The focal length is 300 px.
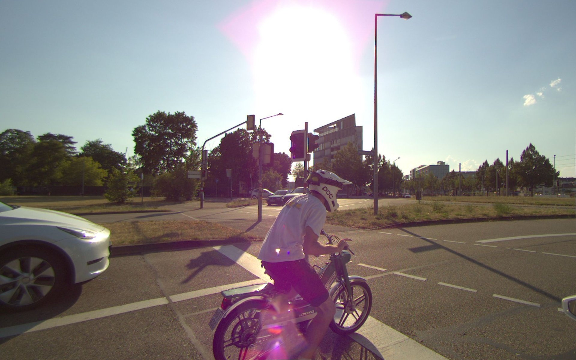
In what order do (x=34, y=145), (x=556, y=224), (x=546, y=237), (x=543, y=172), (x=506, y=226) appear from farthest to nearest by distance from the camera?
(x=543, y=172) > (x=34, y=145) > (x=556, y=224) > (x=506, y=226) > (x=546, y=237)

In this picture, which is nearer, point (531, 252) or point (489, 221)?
point (531, 252)

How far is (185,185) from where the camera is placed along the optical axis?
32.1 metres

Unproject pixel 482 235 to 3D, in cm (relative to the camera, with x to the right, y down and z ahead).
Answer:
(570, 151, 874)

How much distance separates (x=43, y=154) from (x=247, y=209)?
236 ft

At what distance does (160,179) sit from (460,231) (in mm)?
29152

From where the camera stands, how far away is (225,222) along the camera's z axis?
33.6 feet

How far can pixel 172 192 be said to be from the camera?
32.6m

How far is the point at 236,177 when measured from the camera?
65868 millimetres

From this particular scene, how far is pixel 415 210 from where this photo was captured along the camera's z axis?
1384 cm

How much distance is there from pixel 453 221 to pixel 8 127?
96.6 metres

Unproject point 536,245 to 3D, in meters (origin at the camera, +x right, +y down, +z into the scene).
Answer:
(6.09, 1.52, 7.30)

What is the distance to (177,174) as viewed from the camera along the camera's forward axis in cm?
3271

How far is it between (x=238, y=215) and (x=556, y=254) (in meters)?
11.0

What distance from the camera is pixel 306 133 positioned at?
31.9 ft

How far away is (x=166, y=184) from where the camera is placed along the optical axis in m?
30.6

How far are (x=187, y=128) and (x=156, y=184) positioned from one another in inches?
1694

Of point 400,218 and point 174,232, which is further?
point 400,218

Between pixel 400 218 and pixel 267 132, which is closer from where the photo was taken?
pixel 400 218

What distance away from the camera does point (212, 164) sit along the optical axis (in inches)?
2700

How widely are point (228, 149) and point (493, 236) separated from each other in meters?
63.2

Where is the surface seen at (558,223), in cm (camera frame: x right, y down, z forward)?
(1065, 157, 1171)

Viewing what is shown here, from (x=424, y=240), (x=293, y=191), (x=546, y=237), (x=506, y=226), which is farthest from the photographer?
(x=506, y=226)
